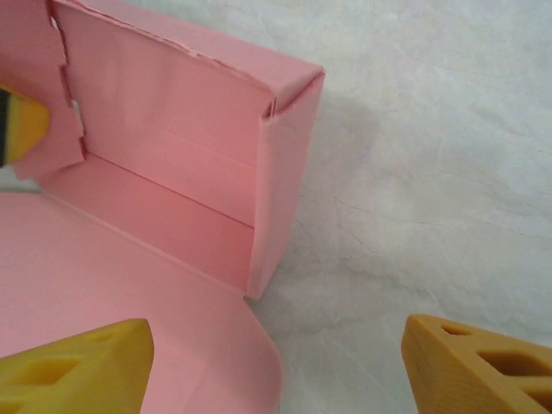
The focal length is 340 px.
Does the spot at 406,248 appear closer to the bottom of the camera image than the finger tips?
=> No.
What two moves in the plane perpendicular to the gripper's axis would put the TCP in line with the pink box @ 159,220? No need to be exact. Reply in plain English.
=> The gripper should go 71 millimeters left and 26 millimeters down.
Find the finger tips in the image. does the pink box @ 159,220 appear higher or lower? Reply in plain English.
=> In the image, the pink box @ 159,220 appears higher than the finger tips.
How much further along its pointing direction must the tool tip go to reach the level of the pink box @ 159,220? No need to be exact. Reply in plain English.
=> The pink box @ 159,220: 115 millimeters.
